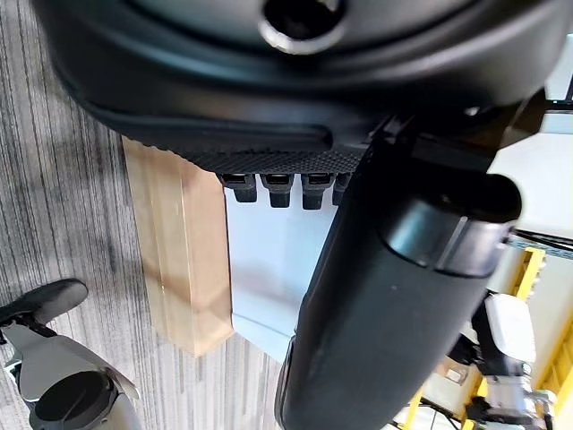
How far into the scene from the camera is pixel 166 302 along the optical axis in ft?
2.06

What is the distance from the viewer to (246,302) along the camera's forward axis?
0.61m

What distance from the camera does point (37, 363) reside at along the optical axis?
0.33 metres

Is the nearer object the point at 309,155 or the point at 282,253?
the point at 309,155

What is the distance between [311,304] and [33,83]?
2.037ft

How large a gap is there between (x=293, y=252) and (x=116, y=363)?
21.77 inches

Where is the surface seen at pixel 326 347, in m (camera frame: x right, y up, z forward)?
(0.006, -0.030, 0.067)

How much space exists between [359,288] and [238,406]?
1.37 meters

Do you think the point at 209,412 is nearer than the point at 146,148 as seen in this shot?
No

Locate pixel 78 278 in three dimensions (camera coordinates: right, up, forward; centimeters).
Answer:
(-45.3, -10.6, 55.1)

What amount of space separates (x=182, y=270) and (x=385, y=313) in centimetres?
56.2

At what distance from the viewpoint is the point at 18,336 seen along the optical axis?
396mm

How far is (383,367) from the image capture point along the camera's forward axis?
6.5cm

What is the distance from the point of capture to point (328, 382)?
0.234ft

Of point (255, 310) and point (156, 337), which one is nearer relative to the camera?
point (255, 310)

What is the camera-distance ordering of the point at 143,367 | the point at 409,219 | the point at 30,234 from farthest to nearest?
1. the point at 143,367
2. the point at 30,234
3. the point at 409,219

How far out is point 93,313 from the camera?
1.934 ft

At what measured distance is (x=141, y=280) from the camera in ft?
2.16

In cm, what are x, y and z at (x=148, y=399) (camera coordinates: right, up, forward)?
(-42.9, -48.7, 76.1)

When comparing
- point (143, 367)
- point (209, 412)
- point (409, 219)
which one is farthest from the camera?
point (209, 412)

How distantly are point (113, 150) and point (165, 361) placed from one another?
588 mm

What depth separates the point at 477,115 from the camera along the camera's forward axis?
0.149 ft

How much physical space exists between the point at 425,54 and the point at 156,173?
0.56m
